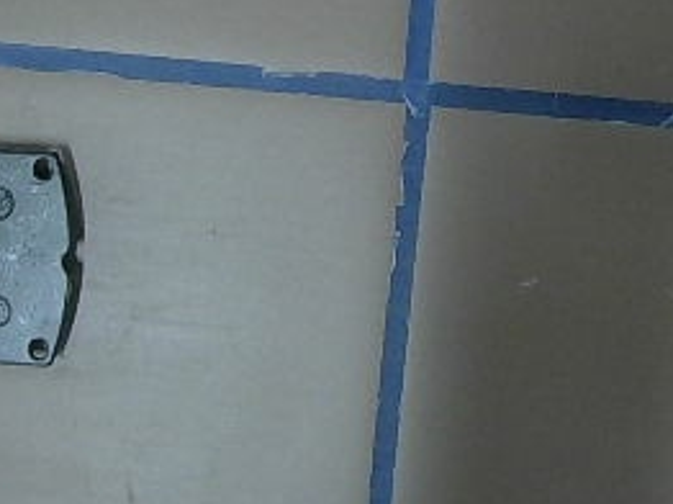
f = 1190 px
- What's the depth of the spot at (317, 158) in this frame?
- ~0.483 m
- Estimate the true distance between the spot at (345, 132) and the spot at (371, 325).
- ~0.080 m
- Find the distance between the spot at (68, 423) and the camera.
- ~0.509 m
